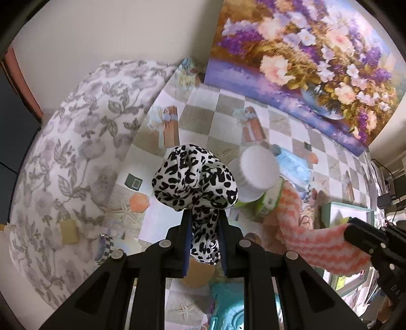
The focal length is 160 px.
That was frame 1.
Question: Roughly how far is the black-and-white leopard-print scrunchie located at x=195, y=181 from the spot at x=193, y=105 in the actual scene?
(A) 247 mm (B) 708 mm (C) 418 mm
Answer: (A)

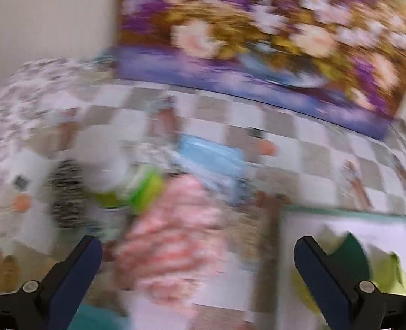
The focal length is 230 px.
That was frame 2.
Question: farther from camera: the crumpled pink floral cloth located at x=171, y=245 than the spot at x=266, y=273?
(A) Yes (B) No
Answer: (B)

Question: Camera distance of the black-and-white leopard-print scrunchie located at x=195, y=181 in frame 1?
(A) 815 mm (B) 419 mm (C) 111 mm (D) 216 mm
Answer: (C)

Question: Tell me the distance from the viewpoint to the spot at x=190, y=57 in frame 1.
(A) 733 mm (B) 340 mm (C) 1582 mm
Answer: (B)

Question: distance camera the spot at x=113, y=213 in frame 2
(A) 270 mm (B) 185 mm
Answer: (A)

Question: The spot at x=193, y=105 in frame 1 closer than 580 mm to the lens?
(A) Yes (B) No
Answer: (A)

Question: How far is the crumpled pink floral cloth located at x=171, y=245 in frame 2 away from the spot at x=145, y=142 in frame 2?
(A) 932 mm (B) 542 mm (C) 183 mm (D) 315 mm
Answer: (C)

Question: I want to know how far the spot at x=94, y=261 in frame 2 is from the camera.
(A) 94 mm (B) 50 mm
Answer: (A)

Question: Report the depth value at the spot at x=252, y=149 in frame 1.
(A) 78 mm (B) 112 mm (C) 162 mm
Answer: (C)

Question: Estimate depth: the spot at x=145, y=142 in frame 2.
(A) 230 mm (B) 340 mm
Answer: (B)

